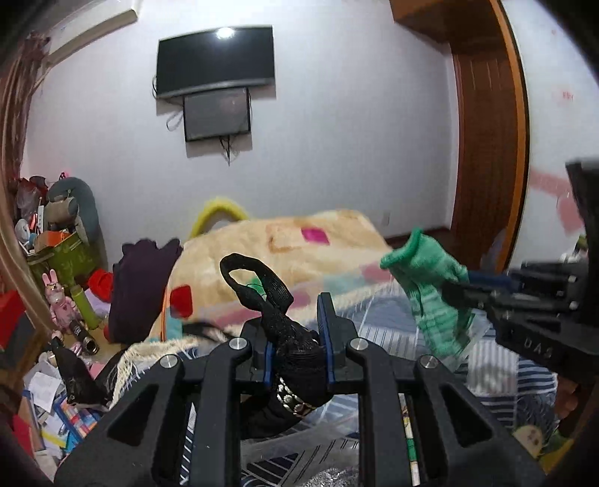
Prompt: Which lies at a shorter distance from the camera: point 397,321 or point 382,128?
Response: point 397,321

Prompt: Locate a wooden door with one point. If it isn't there, say "N/A".
Response: 487,150

Prompt: Give the depth of point 197,372 relative to the camera. Report lengths in cm.
Response: 6.6 centimetres

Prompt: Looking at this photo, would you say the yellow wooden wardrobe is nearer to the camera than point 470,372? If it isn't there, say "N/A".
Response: N/A

